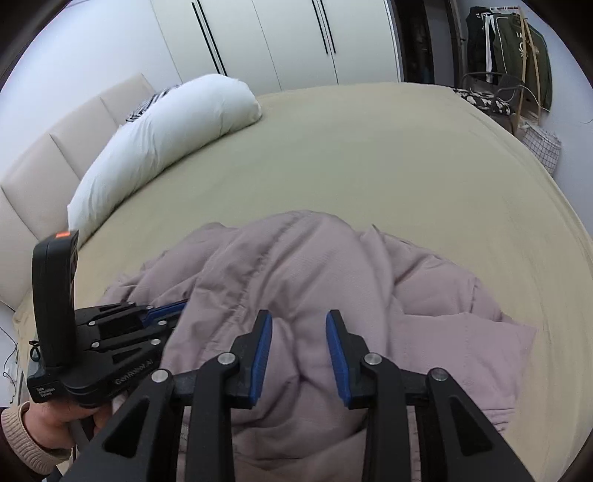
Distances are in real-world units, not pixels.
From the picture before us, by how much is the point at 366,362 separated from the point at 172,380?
0.243 ft

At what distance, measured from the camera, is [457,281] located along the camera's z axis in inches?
6.99

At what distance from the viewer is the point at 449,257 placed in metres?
0.227

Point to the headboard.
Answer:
(41, 174)

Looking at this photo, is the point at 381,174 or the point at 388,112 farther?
the point at 388,112

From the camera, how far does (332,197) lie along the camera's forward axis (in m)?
0.345

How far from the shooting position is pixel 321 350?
138 millimetres

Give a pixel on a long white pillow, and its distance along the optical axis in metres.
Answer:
(163, 141), 0.558 metres

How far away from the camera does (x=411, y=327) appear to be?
0.484 ft

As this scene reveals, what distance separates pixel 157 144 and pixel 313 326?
28.53 inches

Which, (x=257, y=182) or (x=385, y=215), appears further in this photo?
(x=257, y=182)

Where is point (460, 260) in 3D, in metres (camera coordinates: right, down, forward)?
(0.195, 0.004, 0.220)

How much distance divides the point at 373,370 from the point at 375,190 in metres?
0.312

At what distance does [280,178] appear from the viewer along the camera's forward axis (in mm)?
417

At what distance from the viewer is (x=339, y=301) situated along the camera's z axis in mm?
158

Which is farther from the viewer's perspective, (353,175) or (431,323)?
(353,175)

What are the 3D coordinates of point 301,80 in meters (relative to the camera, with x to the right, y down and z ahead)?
(0.040, -1.418, 1.421)

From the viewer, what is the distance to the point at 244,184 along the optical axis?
1.444 feet

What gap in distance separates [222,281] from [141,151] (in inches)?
25.78
